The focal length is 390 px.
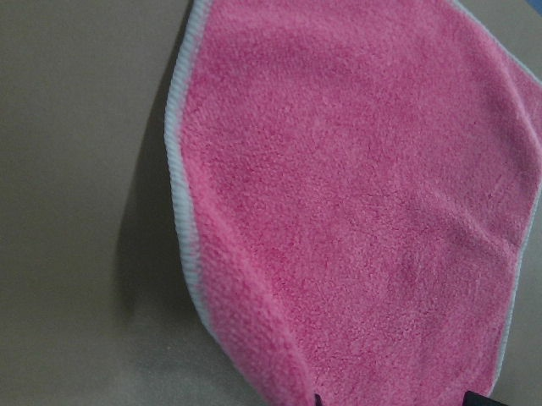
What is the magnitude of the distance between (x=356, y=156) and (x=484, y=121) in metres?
0.094

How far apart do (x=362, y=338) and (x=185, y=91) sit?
143mm

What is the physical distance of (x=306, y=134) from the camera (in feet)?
0.566

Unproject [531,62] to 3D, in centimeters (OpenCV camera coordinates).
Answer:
(16.6, -9.1, 24.9)

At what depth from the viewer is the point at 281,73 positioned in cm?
16.4

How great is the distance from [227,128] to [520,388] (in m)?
0.276

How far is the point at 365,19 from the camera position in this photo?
0.595 feet

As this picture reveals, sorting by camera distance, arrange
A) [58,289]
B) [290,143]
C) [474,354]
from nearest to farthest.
[58,289], [290,143], [474,354]

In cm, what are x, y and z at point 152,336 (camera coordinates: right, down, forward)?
(-4.5, 5.0, 15.0)

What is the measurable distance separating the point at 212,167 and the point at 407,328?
0.454 ft

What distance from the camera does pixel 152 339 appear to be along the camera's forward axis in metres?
0.150

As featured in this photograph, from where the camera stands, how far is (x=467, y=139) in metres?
0.221

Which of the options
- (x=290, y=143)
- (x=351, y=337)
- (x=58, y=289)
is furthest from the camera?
(x=351, y=337)

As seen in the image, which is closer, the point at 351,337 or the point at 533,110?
the point at 351,337

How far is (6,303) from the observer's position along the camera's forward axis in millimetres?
128

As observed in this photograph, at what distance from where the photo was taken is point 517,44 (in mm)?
241

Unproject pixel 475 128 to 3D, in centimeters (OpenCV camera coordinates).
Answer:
(11.6, -4.3, 22.3)

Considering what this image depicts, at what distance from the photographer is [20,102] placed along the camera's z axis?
0.411 ft

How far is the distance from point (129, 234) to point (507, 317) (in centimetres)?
24.0

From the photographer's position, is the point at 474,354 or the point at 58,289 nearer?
the point at 58,289

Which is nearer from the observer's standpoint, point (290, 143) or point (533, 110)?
point (290, 143)

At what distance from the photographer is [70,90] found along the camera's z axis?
132mm

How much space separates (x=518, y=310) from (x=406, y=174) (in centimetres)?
14.6
